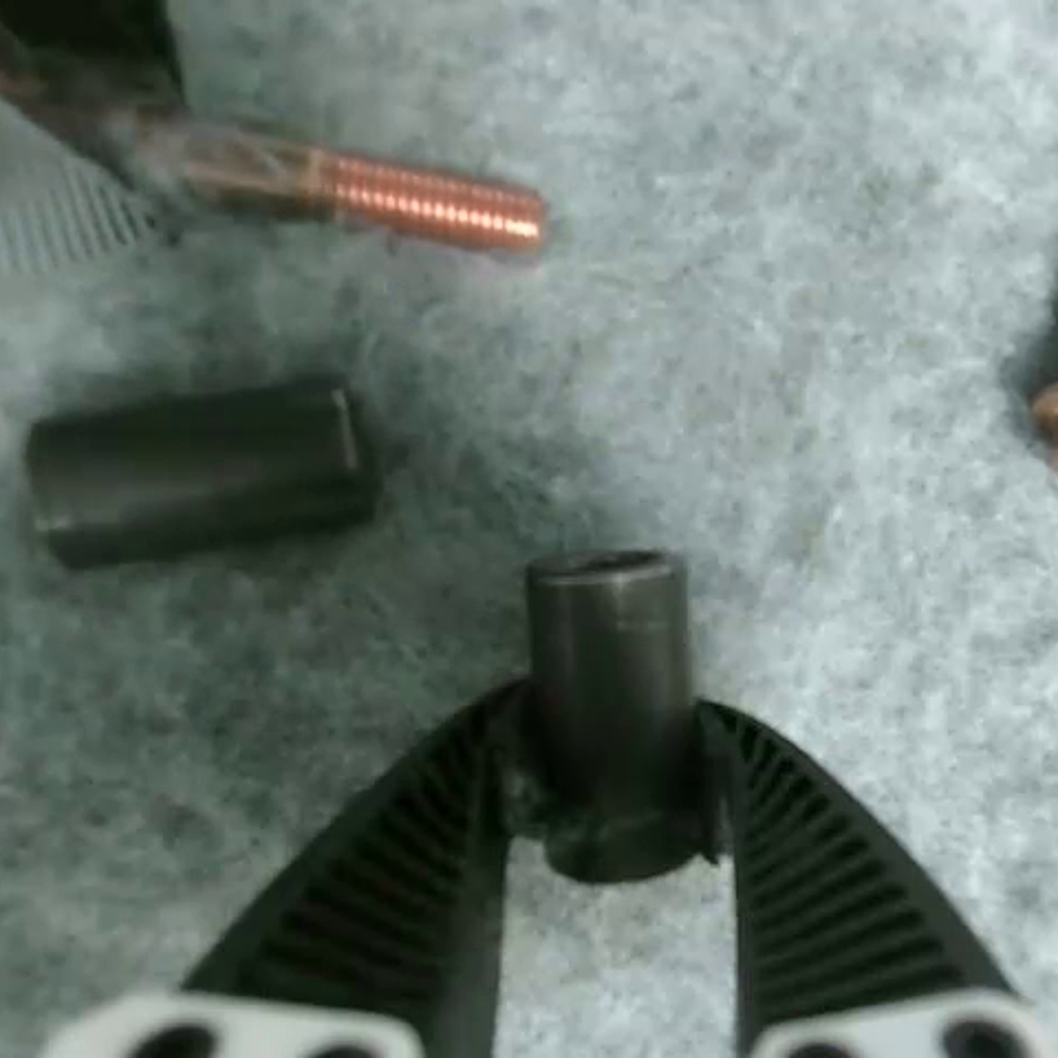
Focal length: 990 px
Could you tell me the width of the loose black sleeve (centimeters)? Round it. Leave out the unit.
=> 2
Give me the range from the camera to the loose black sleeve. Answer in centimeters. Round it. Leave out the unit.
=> 11
